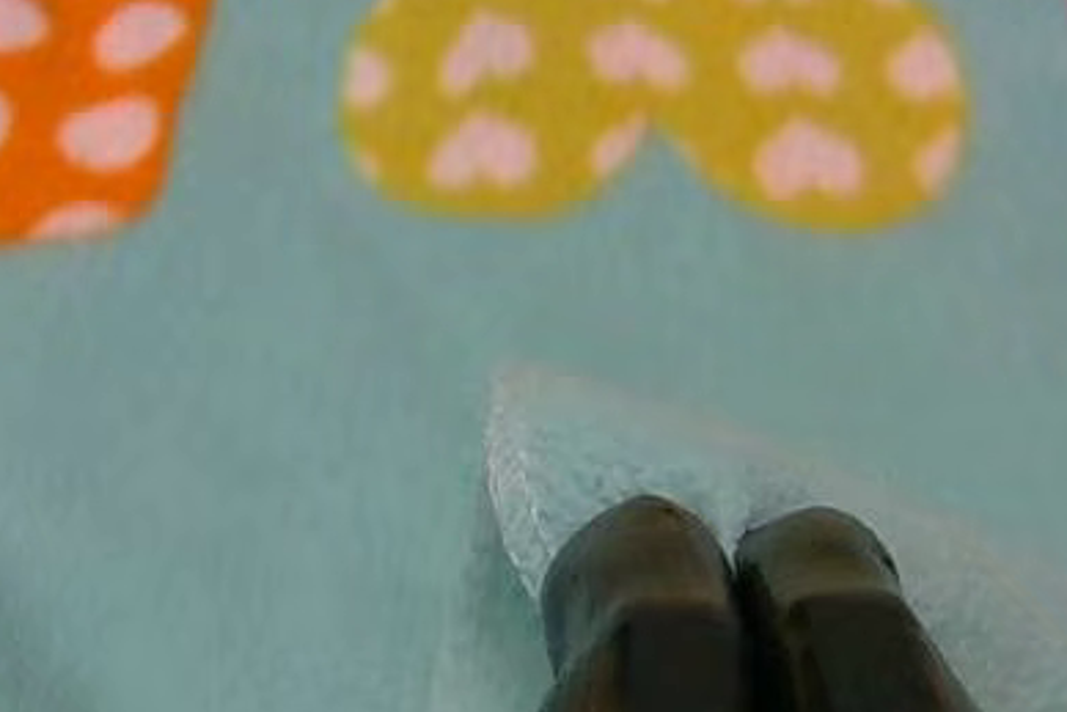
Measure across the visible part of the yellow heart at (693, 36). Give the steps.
Actual size ≈ 12.2 cm
Endpoints: (364, 24), (949, 46)
Size in pixels = √((949 - 364)² + (46 - 24)²) = 585 px
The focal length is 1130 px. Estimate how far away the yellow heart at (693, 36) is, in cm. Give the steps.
Depth = focal length · actual size / size in pixels = 1130 · 12.2 / 585 = 23.6 cm
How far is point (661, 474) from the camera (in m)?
0.17
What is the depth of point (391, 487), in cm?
17.4
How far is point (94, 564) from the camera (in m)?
0.17
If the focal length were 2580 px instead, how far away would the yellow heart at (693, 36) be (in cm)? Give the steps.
Depth = focal length · actual size / size in pixels = 2580 · 12.2 / 585 = 53.8 cm
